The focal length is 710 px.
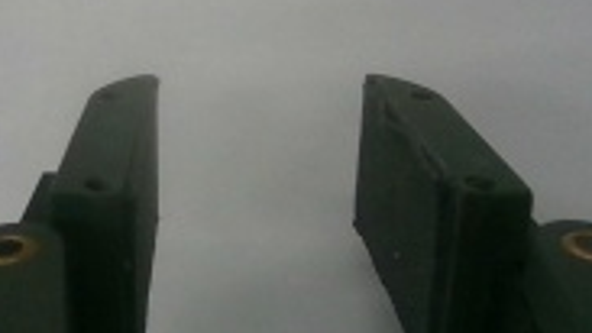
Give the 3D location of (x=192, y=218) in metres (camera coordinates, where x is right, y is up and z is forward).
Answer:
(-0.020, -0.010, 0.134)

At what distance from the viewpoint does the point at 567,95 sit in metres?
0.124

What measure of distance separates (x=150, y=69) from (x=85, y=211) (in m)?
0.087

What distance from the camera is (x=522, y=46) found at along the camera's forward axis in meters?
0.131

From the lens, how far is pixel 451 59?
0.438ft

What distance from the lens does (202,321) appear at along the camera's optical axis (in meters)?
0.124

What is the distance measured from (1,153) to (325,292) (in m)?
0.083

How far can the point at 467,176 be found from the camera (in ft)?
0.250

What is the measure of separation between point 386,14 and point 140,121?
70 millimetres

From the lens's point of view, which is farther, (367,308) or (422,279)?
(367,308)

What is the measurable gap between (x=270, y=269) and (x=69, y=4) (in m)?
0.091

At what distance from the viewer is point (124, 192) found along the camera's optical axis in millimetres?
73

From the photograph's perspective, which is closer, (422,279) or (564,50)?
(422,279)

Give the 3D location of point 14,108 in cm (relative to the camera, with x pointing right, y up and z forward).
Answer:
(-6.7, 1.3, 16.0)

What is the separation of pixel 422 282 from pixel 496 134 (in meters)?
0.051

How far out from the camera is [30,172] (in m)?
0.149

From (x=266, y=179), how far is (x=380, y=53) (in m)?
0.033

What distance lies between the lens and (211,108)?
0.471ft

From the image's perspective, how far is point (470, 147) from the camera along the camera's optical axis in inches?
3.22

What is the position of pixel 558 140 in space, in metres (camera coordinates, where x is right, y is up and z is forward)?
(0.042, 0.005, 0.121)
